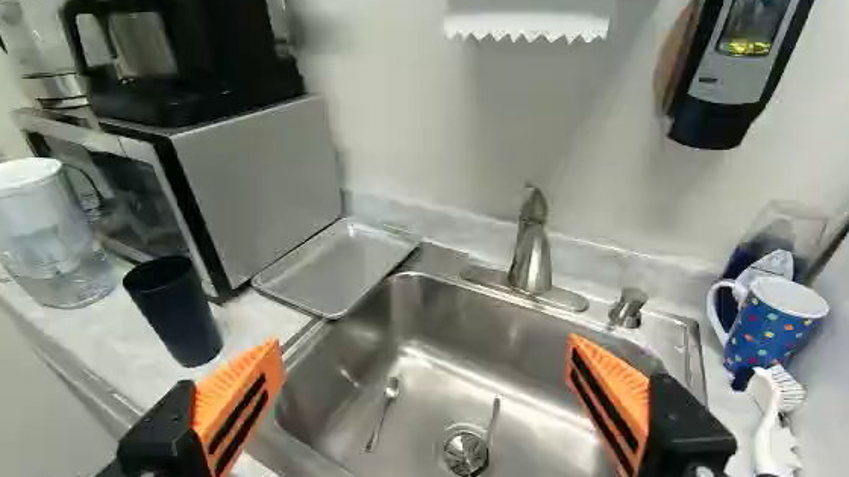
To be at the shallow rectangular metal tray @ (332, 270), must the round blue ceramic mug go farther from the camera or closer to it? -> Farther.
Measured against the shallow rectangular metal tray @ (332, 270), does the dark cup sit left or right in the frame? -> Left.
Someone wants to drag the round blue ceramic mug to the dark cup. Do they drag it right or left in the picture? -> Left.
